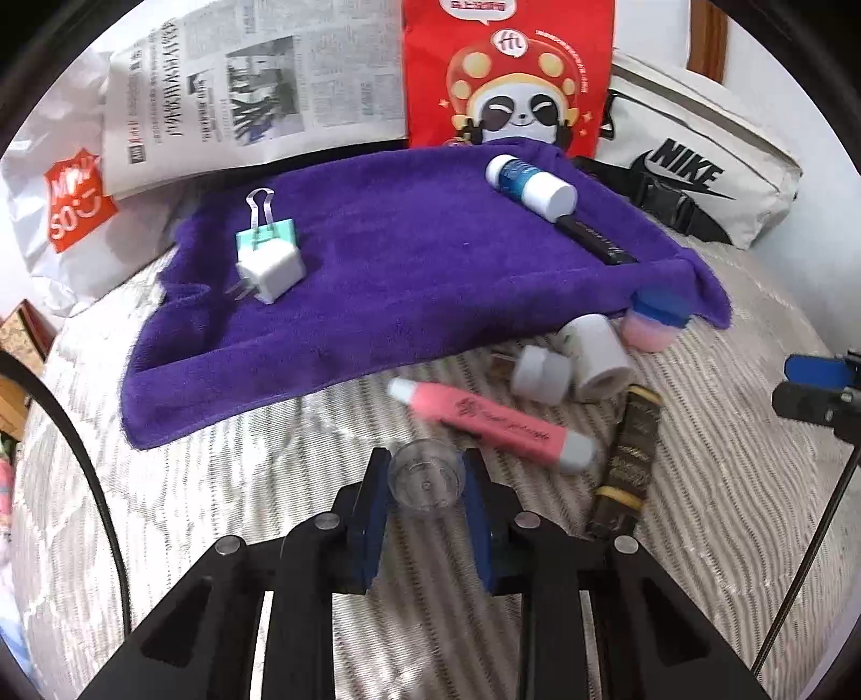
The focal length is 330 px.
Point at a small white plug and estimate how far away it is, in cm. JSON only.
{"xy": [541, 372], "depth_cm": 12.8}
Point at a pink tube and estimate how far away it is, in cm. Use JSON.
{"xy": [495, 426], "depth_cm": 12.6}
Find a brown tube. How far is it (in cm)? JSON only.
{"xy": [630, 458], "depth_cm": 11.7}
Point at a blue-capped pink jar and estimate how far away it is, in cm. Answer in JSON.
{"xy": [657, 321], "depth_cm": 13.8}
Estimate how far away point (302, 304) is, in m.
0.18
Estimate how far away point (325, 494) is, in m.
0.12
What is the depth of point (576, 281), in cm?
13.9
